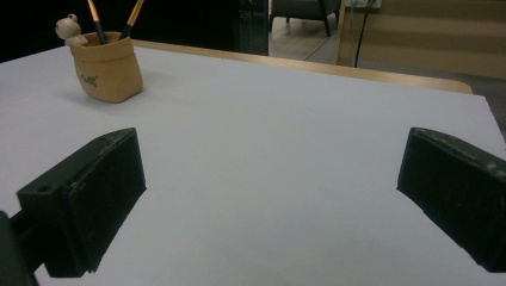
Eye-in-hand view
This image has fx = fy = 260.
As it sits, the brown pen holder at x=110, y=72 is 7.4 cm tall.
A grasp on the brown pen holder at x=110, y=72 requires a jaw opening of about 8.1 cm.
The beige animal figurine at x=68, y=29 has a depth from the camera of 31.4 cm.
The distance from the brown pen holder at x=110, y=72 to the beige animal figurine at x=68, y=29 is 6.7 cm.
